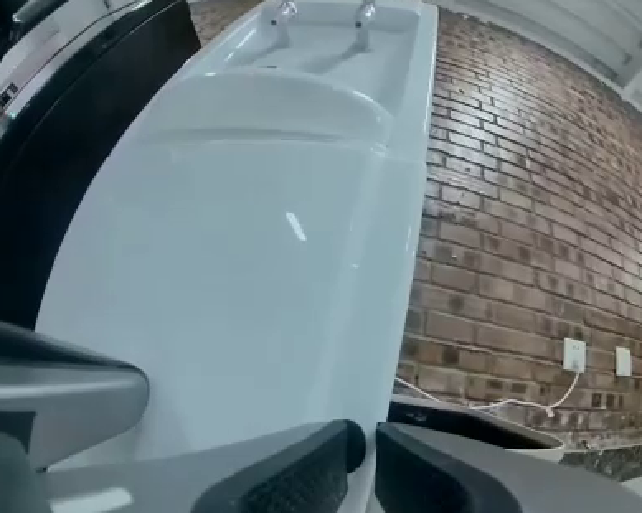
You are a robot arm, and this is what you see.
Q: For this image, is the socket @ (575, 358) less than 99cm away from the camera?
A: yes
